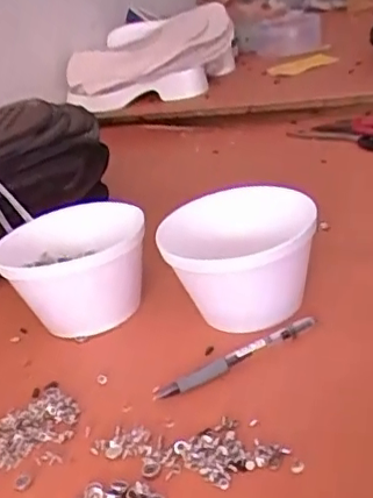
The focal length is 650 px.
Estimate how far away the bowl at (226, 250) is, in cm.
52.7
